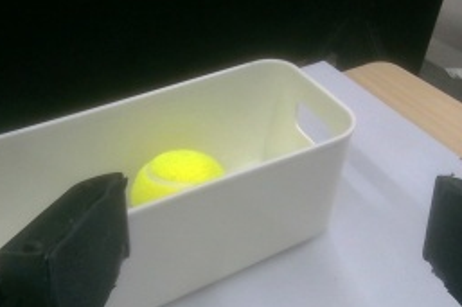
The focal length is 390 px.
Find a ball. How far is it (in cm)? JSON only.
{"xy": [184, 167], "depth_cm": 24.5}
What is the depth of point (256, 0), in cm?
117.1
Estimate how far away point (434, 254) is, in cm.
9.7
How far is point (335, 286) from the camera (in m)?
0.25
